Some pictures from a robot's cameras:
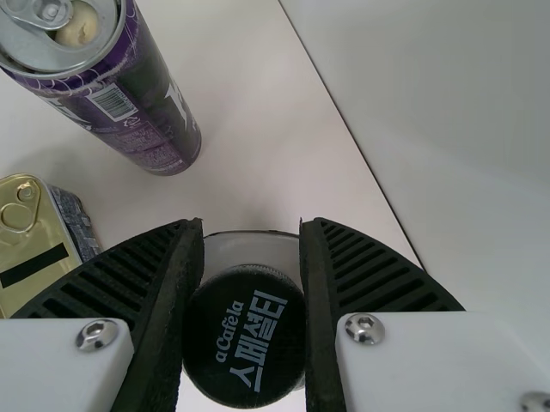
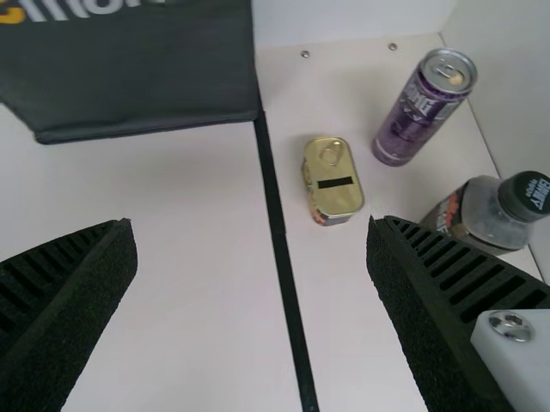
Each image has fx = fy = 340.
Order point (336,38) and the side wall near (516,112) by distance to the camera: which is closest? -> It looks like the side wall near (516,112) is nearer.
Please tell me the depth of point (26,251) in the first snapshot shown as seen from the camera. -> 215 millimeters.
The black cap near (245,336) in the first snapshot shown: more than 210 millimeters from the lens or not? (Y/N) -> N
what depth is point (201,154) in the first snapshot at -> Estimated at 276 millimeters.
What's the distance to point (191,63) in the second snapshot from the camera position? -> The depth is 367 millimeters.
